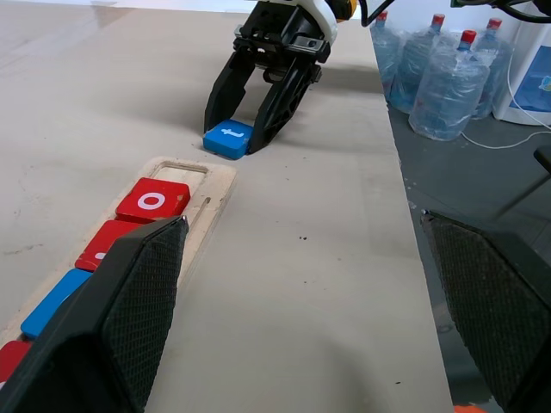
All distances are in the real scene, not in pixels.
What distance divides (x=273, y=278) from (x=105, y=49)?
384mm

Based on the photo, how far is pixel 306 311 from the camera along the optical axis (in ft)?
0.500

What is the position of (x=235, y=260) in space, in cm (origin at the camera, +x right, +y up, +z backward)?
(-2.2, -2.7, -17.3)

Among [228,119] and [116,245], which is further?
[228,119]

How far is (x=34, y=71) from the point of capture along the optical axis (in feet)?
1.136

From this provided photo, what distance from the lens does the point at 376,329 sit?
0.148 m

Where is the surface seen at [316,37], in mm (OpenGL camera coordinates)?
(28, 125, -246)

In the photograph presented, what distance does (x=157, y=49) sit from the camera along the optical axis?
1.321 ft

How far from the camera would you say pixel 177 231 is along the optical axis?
96 mm

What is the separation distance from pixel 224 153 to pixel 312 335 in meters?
0.144

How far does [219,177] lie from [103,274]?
0.153 metres

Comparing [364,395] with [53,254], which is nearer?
[364,395]

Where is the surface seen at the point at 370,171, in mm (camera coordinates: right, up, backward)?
(64, 25, -237)

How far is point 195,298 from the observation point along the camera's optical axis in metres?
0.155

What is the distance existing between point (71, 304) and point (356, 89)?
1.083ft

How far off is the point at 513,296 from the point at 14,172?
0.898ft

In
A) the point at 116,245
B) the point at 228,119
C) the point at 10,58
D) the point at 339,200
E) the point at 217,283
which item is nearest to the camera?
the point at 116,245

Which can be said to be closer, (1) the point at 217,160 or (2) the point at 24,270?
(2) the point at 24,270

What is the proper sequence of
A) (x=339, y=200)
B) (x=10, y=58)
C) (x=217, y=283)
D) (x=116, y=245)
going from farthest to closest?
(x=10, y=58), (x=339, y=200), (x=217, y=283), (x=116, y=245)

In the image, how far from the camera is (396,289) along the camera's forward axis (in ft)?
0.539

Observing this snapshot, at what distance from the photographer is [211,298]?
0.509 feet

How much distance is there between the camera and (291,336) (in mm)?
143

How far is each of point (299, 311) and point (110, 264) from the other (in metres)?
0.100
